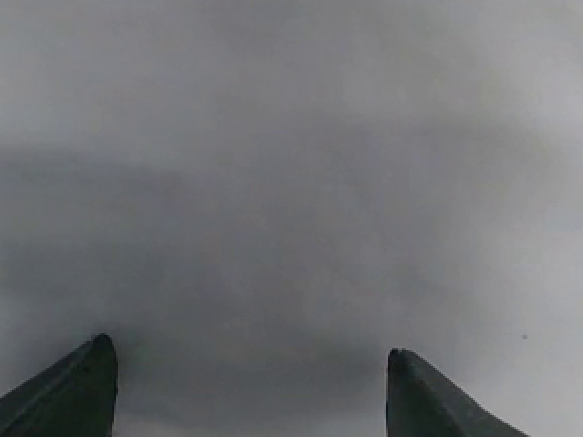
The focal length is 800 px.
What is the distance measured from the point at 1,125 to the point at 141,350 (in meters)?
0.051

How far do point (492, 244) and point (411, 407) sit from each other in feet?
0.193

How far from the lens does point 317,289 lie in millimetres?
163

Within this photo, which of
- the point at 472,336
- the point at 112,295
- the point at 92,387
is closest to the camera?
the point at 92,387

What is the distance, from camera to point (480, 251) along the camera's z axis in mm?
171

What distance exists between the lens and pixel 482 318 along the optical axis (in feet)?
0.581

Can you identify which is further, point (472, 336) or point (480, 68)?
point (472, 336)

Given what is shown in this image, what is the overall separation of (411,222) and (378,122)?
0.023 meters

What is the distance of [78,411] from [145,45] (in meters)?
0.061

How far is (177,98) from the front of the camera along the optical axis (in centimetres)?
14.1

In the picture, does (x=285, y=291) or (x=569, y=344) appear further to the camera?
(x=569, y=344)

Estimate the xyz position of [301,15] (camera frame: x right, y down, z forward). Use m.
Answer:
(0.002, -0.035, 0.141)

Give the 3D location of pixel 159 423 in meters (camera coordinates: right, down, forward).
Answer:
(-0.028, 0.043, 0.164)

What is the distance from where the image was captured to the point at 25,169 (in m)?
0.138

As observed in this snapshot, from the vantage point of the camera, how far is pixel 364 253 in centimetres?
16.4

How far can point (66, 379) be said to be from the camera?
121 millimetres

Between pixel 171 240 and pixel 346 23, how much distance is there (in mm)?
51

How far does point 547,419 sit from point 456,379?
32mm

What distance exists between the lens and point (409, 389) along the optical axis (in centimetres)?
12.4

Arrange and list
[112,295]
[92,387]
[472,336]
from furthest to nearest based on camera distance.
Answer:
[472,336] → [112,295] → [92,387]

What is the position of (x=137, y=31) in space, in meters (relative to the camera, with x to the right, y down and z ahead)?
(-0.026, -0.031, 0.134)

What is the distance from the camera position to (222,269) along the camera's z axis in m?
0.155

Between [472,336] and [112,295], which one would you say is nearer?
[112,295]
